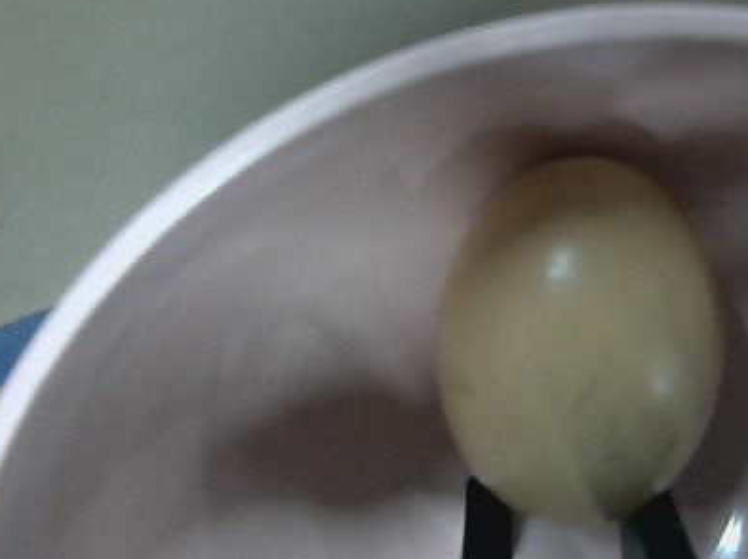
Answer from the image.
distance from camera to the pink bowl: 154 millimetres.
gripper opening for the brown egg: 47 millimetres.
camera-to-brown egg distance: 140 millimetres.
